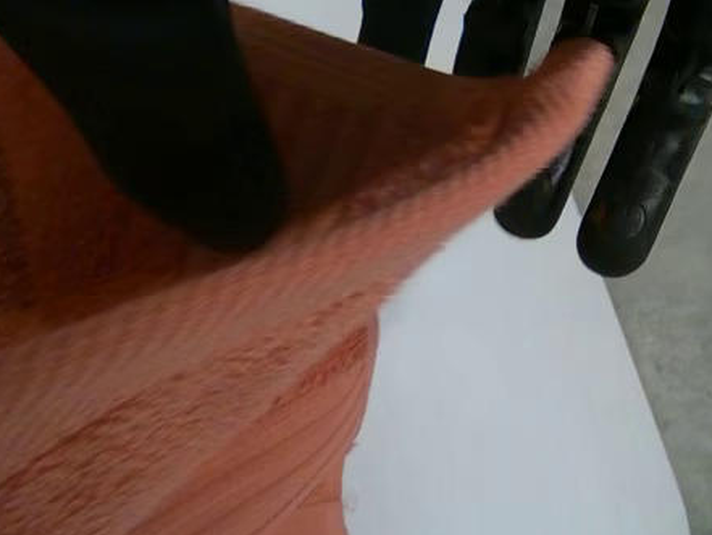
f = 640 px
For this image, determine the depth of the point at x=603, y=390. [cm]
=> I'd estimate 44.4 cm.
Guess how far the point at x=622, y=341 is from the lens. [cm]
=> Somewhere near 52.3 cm.
Where along the depth axis is the point at x=464, y=374, counting from the camera? [cm]
=> Approximately 29.0 cm.
depth of the point at x=541, y=443
[cm]
=> It's about 33.2 cm away.
i need the depth for the point at x=541, y=246
[cm]
=> 43.1 cm from the camera.
For this image, determine the depth of the point at x=522, y=409. [cm]
=> Looks like 32.7 cm.
What's the distance between the point at x=603, y=390 and the point at x=464, y=374? [cm]
=> It comes to 20.4 cm.
what depth is the point at x=544, y=477 at
[cm]
=> Roughly 32.3 cm.
